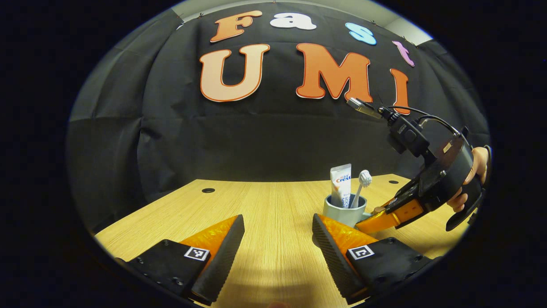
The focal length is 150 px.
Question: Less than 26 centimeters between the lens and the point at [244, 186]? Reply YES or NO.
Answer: NO

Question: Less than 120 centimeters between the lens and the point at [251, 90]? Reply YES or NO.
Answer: YES

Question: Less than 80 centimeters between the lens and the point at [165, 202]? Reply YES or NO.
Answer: YES

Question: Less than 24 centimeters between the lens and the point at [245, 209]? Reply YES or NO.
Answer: NO

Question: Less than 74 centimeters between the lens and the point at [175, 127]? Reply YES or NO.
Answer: YES

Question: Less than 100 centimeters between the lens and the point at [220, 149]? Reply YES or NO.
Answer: YES

